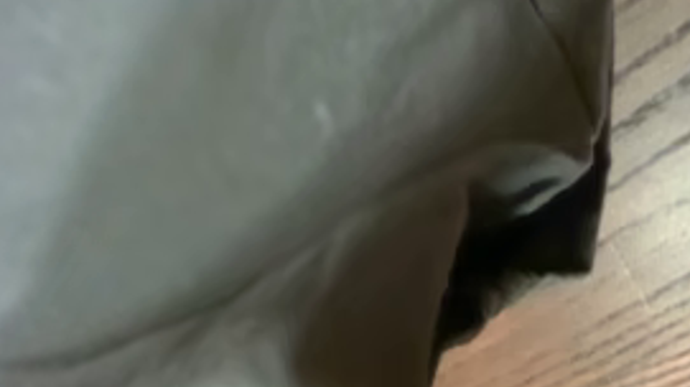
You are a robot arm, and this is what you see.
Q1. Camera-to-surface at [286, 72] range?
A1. 17.3 centimetres.

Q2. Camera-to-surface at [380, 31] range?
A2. 16.1 centimetres.

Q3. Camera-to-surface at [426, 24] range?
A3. 15.7 centimetres.

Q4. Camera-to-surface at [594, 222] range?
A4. 17.0 centimetres.

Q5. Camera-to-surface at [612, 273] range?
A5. 17.6 centimetres.

